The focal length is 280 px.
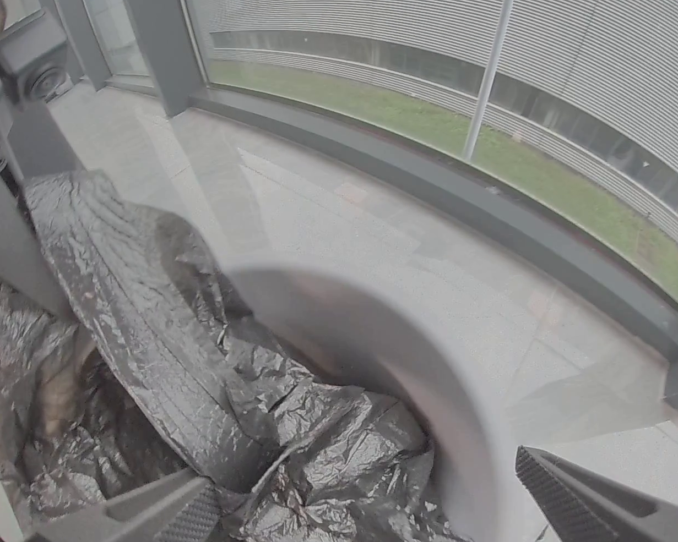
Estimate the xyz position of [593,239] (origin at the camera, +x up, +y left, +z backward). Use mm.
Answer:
(67, -422, -370)

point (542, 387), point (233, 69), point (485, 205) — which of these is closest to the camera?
point (542, 387)

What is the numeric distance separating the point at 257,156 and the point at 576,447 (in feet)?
2.59

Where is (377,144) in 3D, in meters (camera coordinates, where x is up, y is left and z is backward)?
(0.248, -0.070, -0.541)

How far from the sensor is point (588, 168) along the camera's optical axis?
324 millimetres

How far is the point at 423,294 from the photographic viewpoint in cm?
39.8

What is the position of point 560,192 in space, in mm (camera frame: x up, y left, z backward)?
(140, -355, -381)

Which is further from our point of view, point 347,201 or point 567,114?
point 347,201

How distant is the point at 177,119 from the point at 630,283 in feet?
4.03

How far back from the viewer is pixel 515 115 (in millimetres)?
365

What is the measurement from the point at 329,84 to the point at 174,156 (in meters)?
0.43

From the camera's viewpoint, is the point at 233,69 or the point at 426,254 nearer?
the point at 426,254

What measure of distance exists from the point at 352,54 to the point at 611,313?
65.6 cm

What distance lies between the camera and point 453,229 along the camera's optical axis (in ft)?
1.52

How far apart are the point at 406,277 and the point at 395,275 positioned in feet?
0.06

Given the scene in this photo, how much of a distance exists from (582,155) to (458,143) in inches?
8.31

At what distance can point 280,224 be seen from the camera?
19.68 inches

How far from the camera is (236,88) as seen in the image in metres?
0.78

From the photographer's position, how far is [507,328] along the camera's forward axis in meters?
0.35

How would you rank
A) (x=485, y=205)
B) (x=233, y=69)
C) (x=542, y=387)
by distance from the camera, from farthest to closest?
(x=233, y=69)
(x=485, y=205)
(x=542, y=387)

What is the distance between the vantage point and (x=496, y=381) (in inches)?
12.41

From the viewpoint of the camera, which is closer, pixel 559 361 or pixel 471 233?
pixel 559 361

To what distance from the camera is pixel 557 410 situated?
28.0 centimetres
